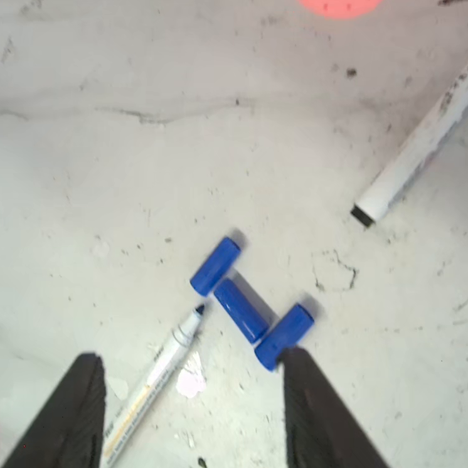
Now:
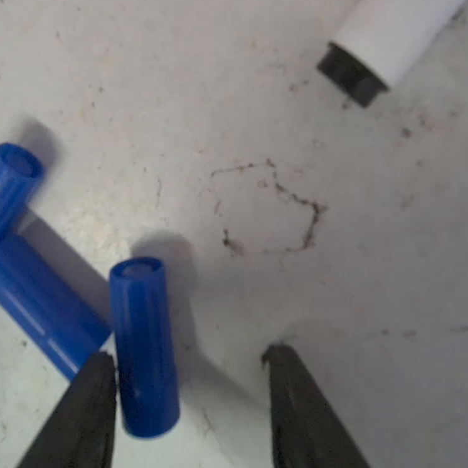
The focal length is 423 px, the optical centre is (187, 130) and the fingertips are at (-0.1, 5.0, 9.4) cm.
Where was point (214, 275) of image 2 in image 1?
[311, 299]
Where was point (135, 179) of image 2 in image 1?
[279, 255]
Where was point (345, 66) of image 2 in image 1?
[358, 213]
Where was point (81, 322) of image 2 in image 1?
[254, 320]
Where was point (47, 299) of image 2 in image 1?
[241, 308]
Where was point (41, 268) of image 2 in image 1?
[238, 294]
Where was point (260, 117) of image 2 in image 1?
[331, 232]
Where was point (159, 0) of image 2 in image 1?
[291, 186]
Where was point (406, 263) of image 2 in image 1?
[392, 297]
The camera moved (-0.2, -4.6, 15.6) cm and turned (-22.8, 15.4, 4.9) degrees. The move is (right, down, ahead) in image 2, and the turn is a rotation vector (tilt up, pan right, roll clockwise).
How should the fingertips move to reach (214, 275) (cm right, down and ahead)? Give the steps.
Same point in image 1: (311, 299)
Lens distortion: small, but non-square pixels can throw off triangulation
Estimated depth ≈ 9.8 cm
Right of the camera ≈ 0.6 cm
Down from the camera ≈ 3.2 cm
From the fingertips = (right, down, depth) − fingertips = (0.6, 3.2, 9.8) − (-0.1, 5.0, 9.4) = (0.7, -1.8, 0.4) cm
Is that point where the fingertips would close? maybe
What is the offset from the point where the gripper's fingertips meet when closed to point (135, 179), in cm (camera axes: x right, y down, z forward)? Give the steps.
Same point in image 1: (279, 255)
Lens distortion: small, but non-square pixels can throw off triangulation
Estimated depth ≈ 10.1 cm
Right of the camera = (x − centre x) × depth ÷ focal length = (135 − 187) × 10.1 ÷ 423 = -1.2 cm
Down from the camera = (y − centre y) × depth ÷ focal length = (179 − 130) × 10.1 ÷ 423 = 1.2 cm
From the fingertips = (right, down, depth) − fingertips = (-1.2, 1.2, 10.1) − (-0.1, 5.0, 9.4) = (-1.1, -3.8, 0.7) cm
Is that point where the fingertips would close? no
